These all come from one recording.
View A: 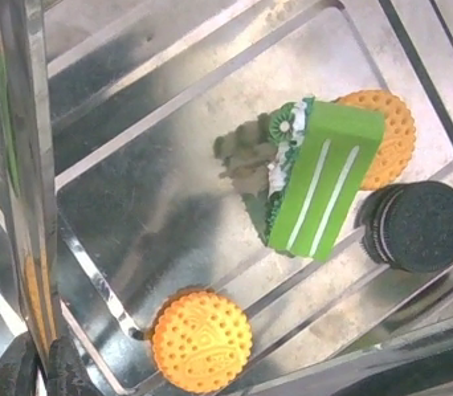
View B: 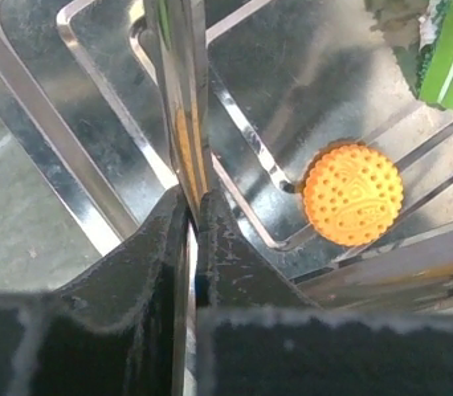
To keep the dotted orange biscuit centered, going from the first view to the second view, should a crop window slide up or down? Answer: Up
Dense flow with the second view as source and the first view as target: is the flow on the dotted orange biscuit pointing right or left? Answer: Left
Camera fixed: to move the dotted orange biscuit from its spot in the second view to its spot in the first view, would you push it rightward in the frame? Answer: No
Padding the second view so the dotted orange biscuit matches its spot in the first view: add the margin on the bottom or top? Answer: Top
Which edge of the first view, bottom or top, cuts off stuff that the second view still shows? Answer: Bottom
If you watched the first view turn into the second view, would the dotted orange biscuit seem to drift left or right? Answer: Right
